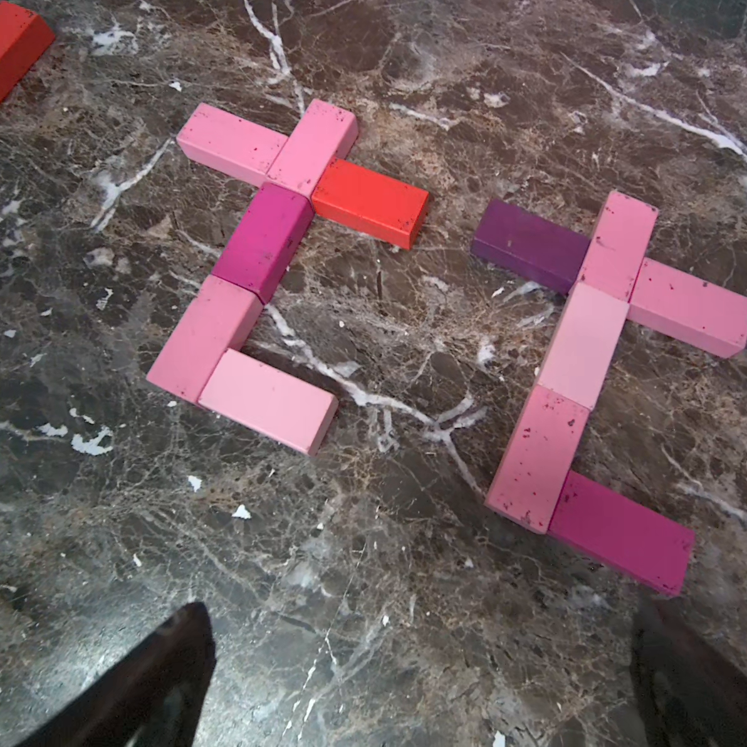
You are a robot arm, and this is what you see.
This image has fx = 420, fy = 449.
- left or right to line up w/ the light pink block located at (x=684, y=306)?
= right
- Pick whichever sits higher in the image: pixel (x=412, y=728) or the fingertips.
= the fingertips
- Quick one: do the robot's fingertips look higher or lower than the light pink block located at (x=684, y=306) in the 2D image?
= lower
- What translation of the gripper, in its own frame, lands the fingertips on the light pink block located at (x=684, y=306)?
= right: 13.8 cm, up: 2.2 cm, forward: 15.3 cm
